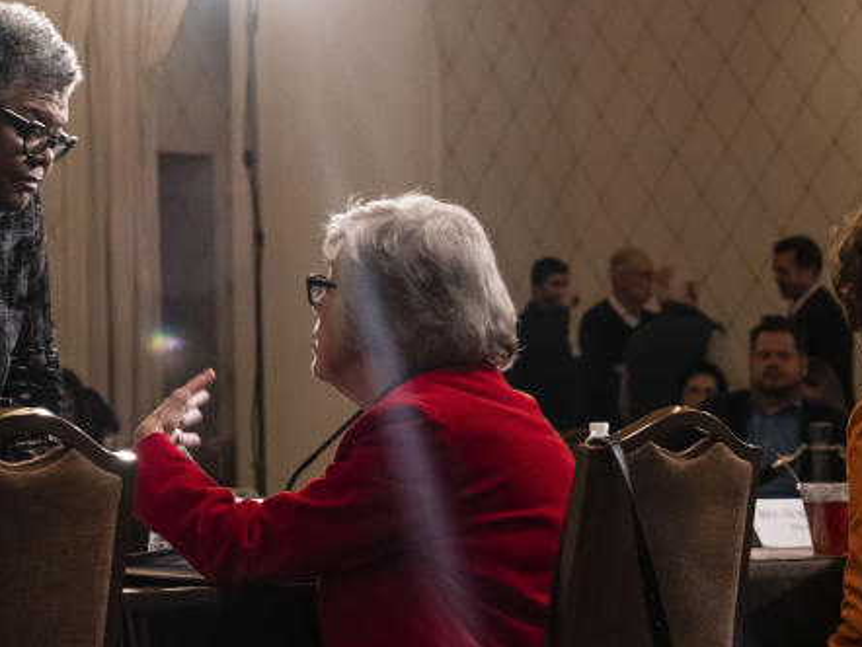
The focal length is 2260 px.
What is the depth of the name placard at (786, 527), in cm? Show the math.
Edges: (752, 525), (808, 525)
Actual size ≈ 9.1 cm
Apparent size = 808 − 752 = 56 px
Distance = focal length × actual size ÷ apparent size = 2260 × 9.1 ÷ 56 = 367.2 cm
